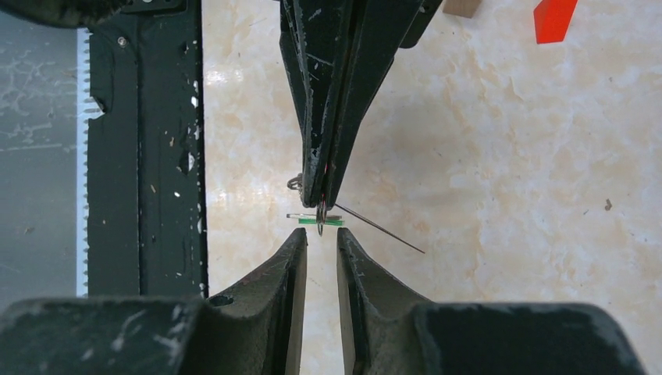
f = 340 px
[request] Is the gap between the fingertips and the red block smaller than 20 cm? Reply YES or NO.
[reply] NO
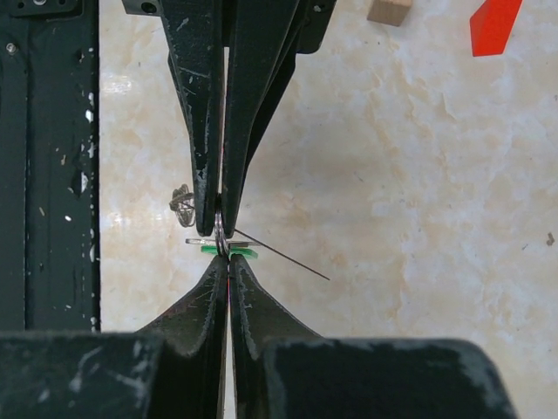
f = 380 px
[request] Is the gap between the fingertips and the red block smaller than 13 cm? Reply YES or NO.
[reply] NO
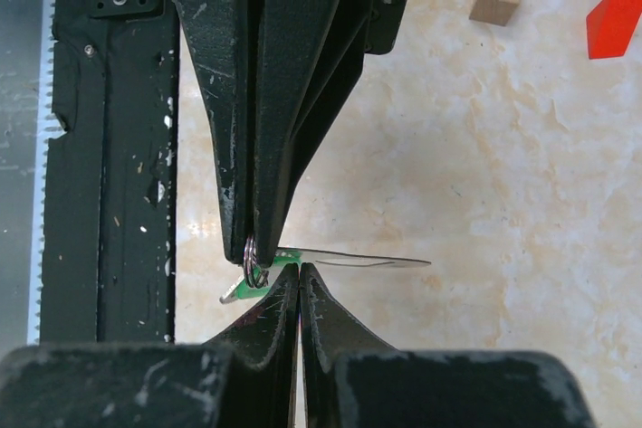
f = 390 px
[request] Is the gap between the fingertips and the red block smaller than 50 cm? Reply YES or NO.
[reply] YES
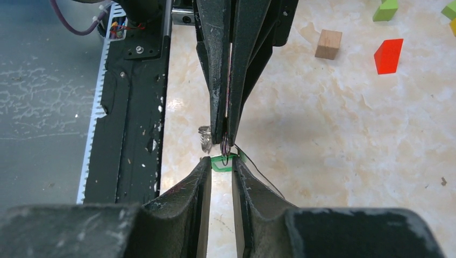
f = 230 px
[request] Is the gap between the fingertips and the red block located at (386, 55) smaller than 20 cm? Reply YES or NO.
[reply] NO
